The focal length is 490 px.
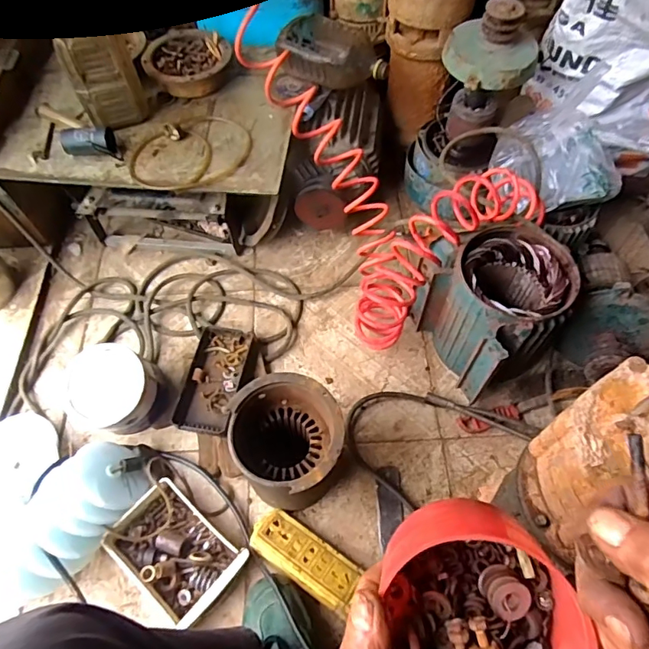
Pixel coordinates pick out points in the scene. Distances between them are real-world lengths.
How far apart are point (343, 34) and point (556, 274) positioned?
1.860ft

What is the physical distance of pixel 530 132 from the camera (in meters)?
0.864

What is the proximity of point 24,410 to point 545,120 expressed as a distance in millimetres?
1013

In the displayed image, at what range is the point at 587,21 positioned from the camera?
77.4cm

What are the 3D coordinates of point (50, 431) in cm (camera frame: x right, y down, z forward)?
(-43.6, 17.0, 77.8)

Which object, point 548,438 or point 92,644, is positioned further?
point 548,438

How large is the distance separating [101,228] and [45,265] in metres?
0.126

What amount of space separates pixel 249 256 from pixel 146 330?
0.243 meters

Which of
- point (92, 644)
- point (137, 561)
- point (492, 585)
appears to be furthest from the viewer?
point (137, 561)

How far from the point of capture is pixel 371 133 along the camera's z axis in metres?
0.933

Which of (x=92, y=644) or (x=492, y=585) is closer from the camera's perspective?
(x=92, y=644)

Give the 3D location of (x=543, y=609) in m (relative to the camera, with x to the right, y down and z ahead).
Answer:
(0.130, 0.170, 0.292)

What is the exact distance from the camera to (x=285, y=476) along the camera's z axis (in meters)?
0.618

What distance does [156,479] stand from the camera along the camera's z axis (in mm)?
713

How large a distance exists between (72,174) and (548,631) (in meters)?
0.847

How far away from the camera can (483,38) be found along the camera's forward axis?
2.575 ft

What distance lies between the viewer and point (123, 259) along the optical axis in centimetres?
96.7

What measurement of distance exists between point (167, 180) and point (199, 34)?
33.0 centimetres

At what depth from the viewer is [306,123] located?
2.872 feet

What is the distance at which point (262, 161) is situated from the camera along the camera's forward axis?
2.571 feet

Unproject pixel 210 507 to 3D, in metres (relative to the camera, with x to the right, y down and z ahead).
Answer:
(-0.170, 0.273, 0.728)

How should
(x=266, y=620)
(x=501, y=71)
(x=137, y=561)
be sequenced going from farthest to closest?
(x=501, y=71), (x=137, y=561), (x=266, y=620)

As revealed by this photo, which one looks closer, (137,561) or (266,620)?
(266,620)
